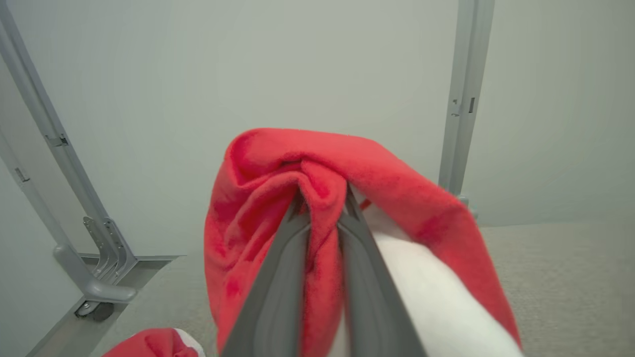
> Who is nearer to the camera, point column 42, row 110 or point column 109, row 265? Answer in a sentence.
Point column 42, row 110 is nearer the lens.
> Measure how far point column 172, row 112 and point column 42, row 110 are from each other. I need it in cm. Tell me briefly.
Roughly 33.5 cm.
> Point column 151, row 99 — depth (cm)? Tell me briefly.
Estimated at 55.6 cm.
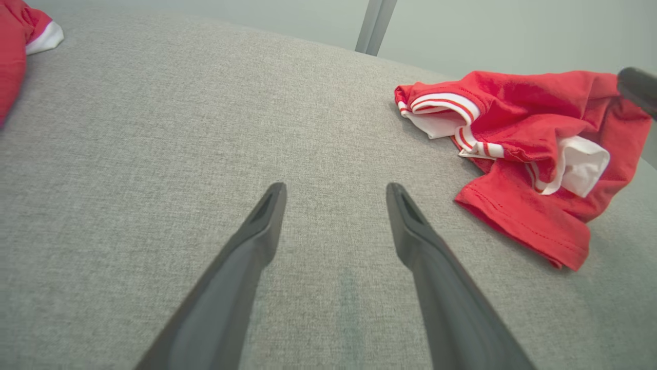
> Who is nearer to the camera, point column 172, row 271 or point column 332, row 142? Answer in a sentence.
Point column 172, row 271 is nearer the lens.
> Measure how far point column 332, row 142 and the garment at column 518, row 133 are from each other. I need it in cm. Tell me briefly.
Roughly 16.4 cm.
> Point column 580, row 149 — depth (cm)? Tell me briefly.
Estimated at 18.6 cm.
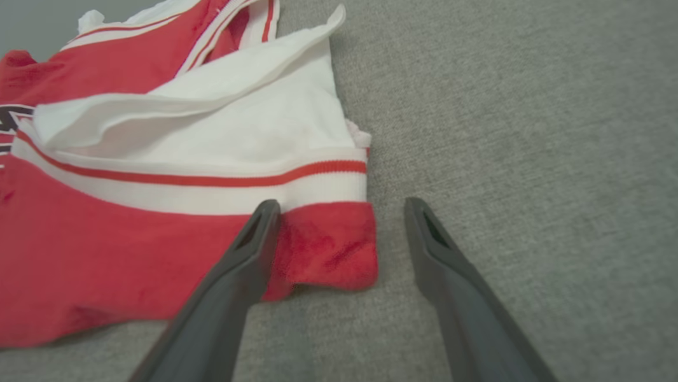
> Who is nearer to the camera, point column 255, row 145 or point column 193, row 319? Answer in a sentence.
Point column 193, row 319 is nearer the lens.
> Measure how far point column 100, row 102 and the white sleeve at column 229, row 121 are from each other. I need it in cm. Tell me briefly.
Roughly 4.9 cm.
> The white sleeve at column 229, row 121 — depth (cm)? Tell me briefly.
Estimated at 12.2 cm.
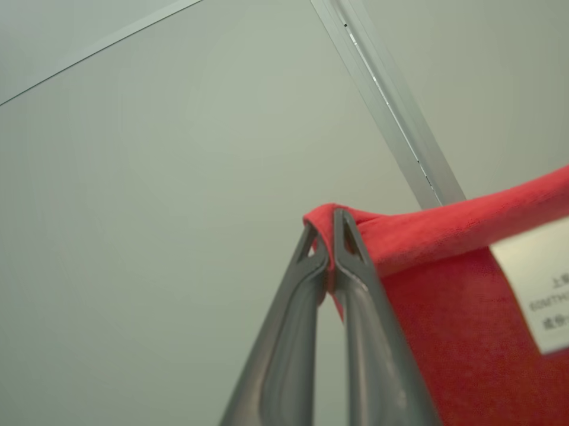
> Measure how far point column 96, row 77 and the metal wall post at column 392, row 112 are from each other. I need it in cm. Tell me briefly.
Roughly 49.7 cm.
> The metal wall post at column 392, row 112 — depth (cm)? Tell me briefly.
Estimated at 43.8 cm.
